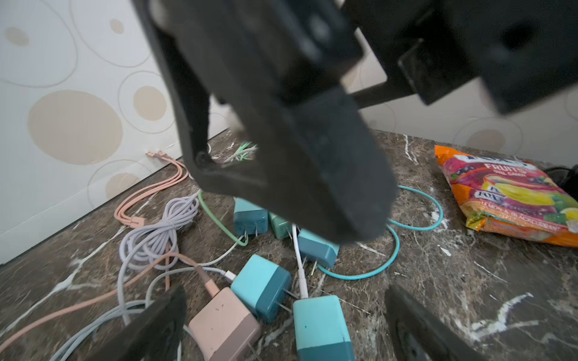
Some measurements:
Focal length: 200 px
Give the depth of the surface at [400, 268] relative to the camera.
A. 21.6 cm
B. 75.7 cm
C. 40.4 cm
A. 21.6 cm
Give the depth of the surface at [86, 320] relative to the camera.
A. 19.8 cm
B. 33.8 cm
A. 19.8 cm
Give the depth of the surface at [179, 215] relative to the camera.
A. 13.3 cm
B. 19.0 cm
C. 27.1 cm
C. 27.1 cm
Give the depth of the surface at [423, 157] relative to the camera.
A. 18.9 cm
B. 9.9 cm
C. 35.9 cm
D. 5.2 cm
C. 35.9 cm
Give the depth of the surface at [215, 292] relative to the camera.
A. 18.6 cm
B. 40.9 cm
A. 18.6 cm
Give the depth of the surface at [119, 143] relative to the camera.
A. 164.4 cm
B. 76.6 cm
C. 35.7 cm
C. 35.7 cm
